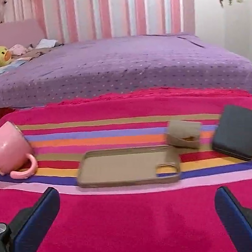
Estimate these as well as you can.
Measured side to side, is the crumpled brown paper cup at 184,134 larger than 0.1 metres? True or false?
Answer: False
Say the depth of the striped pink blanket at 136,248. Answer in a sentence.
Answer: From where the picture was taken, the striped pink blanket at 136,248 is about 0.175 metres away.
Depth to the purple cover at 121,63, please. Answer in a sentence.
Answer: From the lens, the purple cover at 121,63 is about 0.968 metres away.
